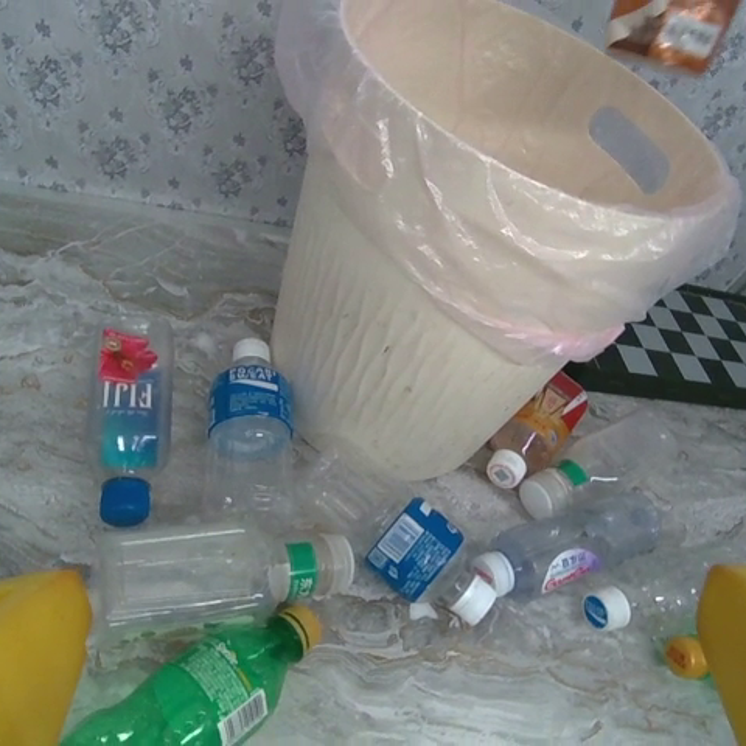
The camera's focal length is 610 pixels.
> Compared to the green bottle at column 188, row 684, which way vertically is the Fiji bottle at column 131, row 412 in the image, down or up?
Up.
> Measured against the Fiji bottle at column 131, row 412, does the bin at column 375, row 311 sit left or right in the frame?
Right.
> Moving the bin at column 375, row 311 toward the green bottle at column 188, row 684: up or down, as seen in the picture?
Down.
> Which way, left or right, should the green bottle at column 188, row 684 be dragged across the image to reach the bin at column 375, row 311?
Right.
